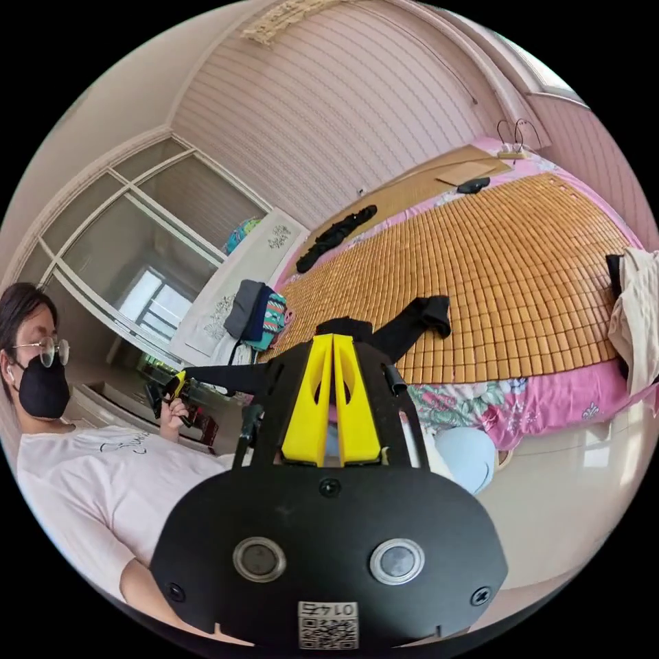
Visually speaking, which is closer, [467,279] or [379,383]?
[379,383]

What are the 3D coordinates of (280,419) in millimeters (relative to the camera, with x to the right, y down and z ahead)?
(-19, 32, 67)

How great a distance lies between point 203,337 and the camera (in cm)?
111.1

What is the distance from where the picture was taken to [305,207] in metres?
1.501

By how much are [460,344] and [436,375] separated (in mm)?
78

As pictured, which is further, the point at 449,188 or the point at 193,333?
the point at 193,333

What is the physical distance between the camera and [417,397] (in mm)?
350

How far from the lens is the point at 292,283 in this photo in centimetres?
125.3

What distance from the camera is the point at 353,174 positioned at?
3.874 ft

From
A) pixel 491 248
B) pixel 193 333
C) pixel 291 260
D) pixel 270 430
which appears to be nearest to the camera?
pixel 270 430

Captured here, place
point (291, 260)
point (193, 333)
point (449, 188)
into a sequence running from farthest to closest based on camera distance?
point (291, 260) → point (193, 333) → point (449, 188)

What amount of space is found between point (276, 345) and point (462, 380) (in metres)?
0.808

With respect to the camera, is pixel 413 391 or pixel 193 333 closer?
pixel 413 391

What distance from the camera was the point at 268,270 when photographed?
1.456 metres

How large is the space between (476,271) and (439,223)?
0.942ft

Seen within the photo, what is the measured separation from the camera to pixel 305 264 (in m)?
1.206

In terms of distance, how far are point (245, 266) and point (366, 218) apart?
3.130 feet

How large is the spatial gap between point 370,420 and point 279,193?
191.5 centimetres

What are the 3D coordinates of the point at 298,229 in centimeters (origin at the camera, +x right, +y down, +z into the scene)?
(-31.4, -100.2, 164.9)

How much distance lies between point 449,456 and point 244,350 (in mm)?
953

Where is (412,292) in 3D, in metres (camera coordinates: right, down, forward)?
(0.222, -0.115, 0.487)

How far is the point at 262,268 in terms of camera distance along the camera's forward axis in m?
1.427

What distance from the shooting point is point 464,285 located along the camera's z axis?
0.384 meters
